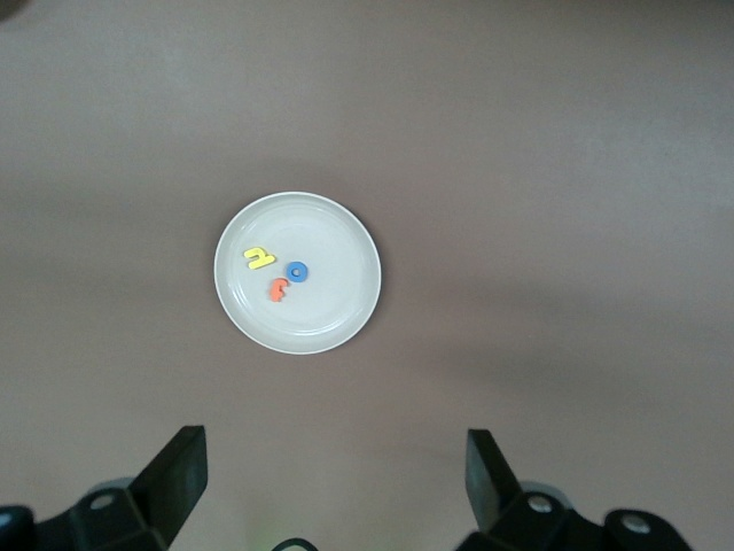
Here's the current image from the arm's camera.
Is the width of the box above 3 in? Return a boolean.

This photo doesn't show any box.

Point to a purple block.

No purple block in view, so I can't say.

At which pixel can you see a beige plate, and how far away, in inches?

333,303, 21.9 in

